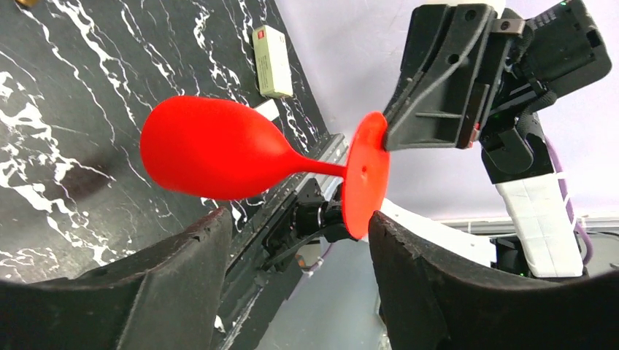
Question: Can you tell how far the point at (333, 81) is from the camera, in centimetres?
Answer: Estimated at 70.8 centimetres.

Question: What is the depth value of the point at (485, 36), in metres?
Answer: It's roughly 0.220 metres from the lens.

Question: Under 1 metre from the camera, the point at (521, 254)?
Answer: yep

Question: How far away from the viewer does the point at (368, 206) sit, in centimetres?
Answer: I'd estimate 20.1 centimetres.

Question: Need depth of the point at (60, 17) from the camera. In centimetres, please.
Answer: About 30.1 centimetres from the camera.

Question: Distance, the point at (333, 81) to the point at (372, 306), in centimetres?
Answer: I'd say 56.2 centimetres.

